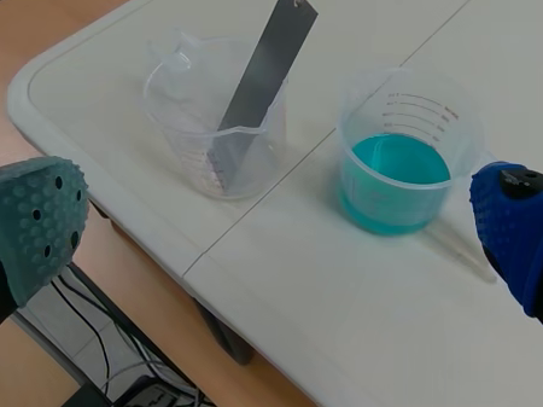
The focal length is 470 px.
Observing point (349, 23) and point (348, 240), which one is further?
point (349, 23)

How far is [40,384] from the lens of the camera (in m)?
0.524

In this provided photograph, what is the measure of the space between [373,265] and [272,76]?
0.150m

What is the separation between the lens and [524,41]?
1.458 feet

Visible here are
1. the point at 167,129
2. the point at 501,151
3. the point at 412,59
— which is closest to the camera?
the point at 167,129

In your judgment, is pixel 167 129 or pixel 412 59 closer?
pixel 167 129

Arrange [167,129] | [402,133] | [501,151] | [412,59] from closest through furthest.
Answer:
[167,129] → [402,133] → [501,151] → [412,59]

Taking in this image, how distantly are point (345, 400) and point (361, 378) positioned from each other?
0.053ft

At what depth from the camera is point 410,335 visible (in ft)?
1.025

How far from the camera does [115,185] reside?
38.3 cm

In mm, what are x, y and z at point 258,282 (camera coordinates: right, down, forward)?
(-8, 54, 338)

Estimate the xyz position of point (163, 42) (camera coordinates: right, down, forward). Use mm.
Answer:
(-106, -159, 467)

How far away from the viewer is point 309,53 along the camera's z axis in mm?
452

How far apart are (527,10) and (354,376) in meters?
0.421

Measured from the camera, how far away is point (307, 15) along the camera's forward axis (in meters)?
0.281

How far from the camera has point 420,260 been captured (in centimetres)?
33.7

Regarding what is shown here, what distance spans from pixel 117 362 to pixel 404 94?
974 mm

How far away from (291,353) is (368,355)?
50 millimetres

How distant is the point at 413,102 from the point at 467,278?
0.131 metres

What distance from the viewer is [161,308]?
1.846 ft

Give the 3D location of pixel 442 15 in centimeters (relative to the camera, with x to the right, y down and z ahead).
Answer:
(18.0, -19.9, 47.0)

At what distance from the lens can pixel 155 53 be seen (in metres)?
0.459

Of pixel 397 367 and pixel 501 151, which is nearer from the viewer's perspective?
pixel 397 367
